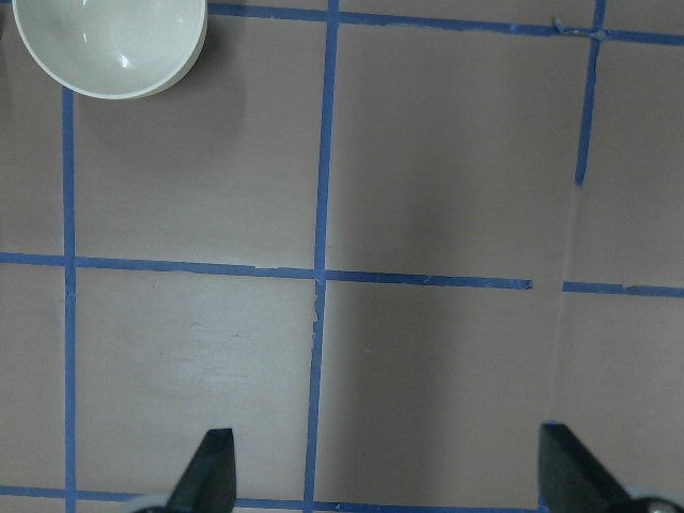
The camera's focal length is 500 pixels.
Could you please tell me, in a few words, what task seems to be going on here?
Possibly reaching for a bowl

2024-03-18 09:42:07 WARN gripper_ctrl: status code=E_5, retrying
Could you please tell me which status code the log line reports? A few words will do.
Status code E_5

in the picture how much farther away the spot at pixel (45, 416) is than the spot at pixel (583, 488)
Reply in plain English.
The spot at pixel (45, 416) is 37.7cm farther back.

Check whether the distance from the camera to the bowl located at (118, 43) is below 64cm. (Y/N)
Y.

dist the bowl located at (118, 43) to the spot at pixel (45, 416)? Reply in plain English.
Looks like 36.8cm.

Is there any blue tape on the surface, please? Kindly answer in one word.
Yes

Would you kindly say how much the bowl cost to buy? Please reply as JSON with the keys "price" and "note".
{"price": null, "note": "The price can't be told from the photo."}

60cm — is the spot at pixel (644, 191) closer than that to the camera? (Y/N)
Y.

